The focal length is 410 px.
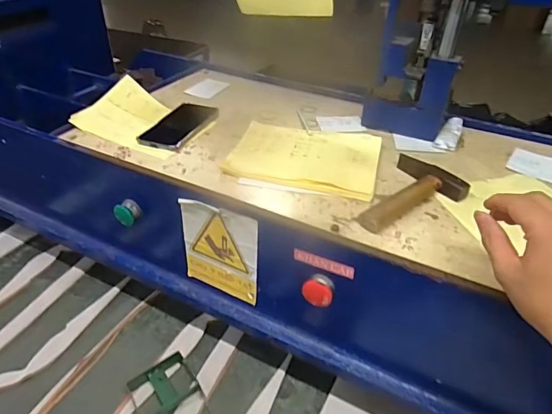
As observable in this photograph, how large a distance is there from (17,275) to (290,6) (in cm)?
77.3

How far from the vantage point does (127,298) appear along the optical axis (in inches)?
31.99

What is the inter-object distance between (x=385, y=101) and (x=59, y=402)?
74.5cm

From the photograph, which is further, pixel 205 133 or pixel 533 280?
pixel 205 133

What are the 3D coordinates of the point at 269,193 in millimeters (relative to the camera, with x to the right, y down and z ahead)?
(-9, -19, 588)

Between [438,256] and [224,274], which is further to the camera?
[224,274]

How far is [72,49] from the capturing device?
3.410ft

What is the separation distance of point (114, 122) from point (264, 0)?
0.38 metres

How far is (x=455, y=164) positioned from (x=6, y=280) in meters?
0.89

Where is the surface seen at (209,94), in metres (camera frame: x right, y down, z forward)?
(-0.142, -0.241, 0.888)

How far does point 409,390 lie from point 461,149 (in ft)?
1.31

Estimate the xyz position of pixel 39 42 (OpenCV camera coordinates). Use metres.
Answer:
(-0.548, -0.381, 0.956)

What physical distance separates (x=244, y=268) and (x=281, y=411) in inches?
9.43

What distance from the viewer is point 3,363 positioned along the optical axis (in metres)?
0.69

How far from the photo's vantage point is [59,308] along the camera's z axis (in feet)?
2.58

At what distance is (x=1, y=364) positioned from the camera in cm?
69.3

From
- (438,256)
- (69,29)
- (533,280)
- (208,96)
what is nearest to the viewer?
(533,280)

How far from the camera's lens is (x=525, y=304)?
346mm

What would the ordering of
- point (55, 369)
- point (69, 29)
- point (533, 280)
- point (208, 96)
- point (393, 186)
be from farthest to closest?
point (69, 29) > point (208, 96) > point (55, 369) > point (393, 186) > point (533, 280)

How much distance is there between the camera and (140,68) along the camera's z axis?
108.3cm

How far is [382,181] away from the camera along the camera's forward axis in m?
0.62

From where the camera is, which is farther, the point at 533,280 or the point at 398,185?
the point at 398,185

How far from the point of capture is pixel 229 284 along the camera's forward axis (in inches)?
24.90
